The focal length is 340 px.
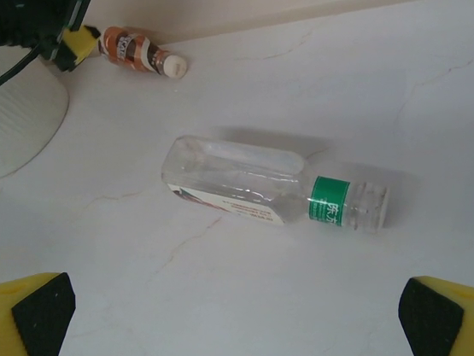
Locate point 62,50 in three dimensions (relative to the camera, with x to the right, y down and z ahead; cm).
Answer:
(-19.4, -14.1, 36.3)

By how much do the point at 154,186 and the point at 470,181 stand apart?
0.326 meters

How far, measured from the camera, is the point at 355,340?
10.13 inches

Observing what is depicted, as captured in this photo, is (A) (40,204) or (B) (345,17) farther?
(A) (40,204)

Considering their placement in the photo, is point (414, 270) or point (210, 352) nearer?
point (414, 270)

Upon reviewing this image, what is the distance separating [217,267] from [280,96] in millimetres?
216

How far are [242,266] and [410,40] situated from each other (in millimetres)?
311

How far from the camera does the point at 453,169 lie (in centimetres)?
29.1

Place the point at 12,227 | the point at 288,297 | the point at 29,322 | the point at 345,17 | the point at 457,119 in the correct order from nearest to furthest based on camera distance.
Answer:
the point at 29,322 → the point at 288,297 → the point at 457,119 → the point at 345,17 → the point at 12,227

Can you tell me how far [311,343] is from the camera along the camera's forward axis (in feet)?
0.879

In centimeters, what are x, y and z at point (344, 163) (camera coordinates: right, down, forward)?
(10.6, -1.4, 33.3)

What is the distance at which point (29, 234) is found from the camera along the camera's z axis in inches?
18.05

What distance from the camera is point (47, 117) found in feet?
1.773

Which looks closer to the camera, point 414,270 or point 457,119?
point 414,270

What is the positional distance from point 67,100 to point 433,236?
23.22 inches

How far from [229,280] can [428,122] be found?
0.797 feet

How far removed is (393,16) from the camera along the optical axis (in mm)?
404

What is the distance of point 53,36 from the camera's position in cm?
32.4

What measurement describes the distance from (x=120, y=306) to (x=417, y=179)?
31.4 cm

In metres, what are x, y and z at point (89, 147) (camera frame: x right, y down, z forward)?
(-0.225, -0.047, 0.504)

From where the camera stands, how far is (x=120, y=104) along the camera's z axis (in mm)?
528

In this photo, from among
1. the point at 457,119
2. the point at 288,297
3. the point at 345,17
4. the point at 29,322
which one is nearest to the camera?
the point at 29,322

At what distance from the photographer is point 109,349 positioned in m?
0.329
